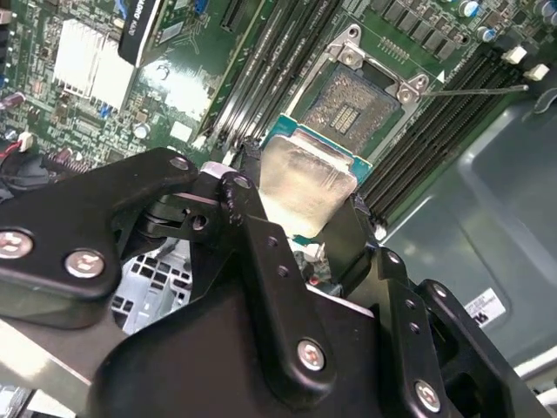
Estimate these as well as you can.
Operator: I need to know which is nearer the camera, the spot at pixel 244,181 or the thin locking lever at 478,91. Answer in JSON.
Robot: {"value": "spot at pixel 244,181"}
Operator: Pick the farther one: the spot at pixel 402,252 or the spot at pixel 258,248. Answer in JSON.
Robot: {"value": "spot at pixel 402,252"}
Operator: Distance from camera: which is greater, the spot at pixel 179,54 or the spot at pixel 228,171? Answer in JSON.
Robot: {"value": "spot at pixel 179,54"}
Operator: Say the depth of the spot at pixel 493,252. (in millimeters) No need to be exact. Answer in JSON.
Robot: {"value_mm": 199}
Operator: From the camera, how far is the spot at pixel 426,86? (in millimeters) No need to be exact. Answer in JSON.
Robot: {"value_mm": 226}
